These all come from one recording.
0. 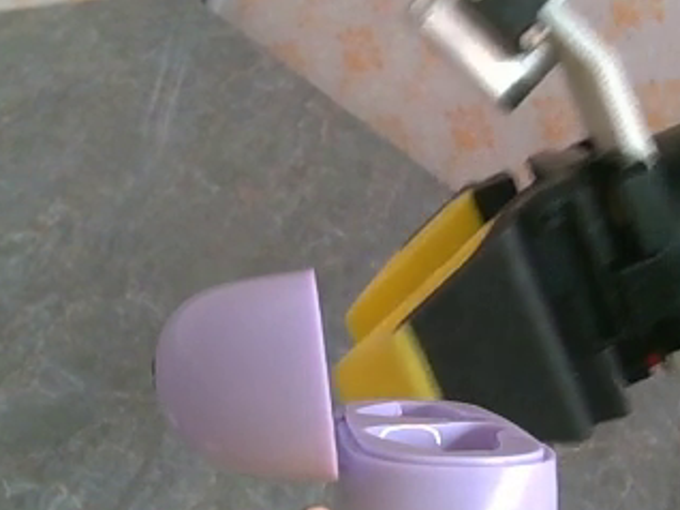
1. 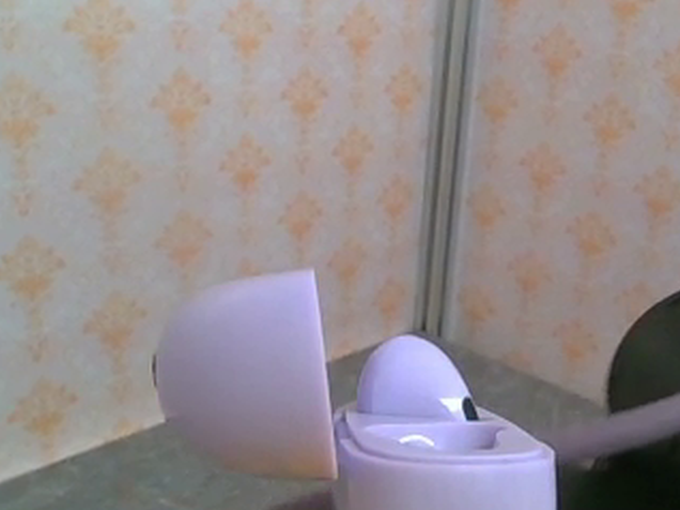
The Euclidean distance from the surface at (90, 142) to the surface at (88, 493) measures 281 mm.
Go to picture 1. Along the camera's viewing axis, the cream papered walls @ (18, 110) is 665 mm out.
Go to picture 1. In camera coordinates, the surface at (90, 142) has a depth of 712 mm.
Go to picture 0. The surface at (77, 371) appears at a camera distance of 484 mm.
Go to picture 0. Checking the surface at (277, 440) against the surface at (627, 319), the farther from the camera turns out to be the surface at (627, 319).
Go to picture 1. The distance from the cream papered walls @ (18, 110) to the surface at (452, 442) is 642 mm.
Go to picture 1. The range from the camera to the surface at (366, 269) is 974 mm.
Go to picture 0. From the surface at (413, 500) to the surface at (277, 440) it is 14 mm.
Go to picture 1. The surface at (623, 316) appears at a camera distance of 873 mm.
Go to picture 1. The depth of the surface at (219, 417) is 76 mm.
